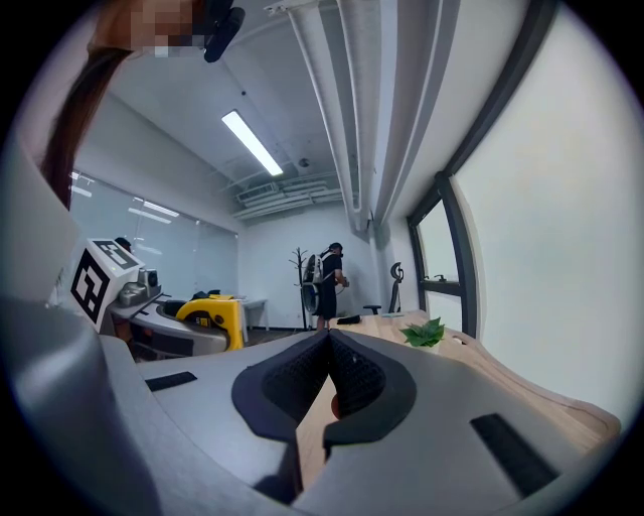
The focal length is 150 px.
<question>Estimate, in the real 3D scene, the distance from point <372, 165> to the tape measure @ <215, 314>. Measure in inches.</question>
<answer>56.2</answer>
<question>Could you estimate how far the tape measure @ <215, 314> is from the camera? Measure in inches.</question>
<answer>5.3</answer>
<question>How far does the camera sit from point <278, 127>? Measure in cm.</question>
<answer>183.2</answer>
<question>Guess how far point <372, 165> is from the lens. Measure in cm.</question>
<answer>117.1</answer>
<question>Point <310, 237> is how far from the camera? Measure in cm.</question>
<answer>332.9</answer>
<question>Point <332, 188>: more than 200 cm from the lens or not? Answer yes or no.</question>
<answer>Yes.</answer>
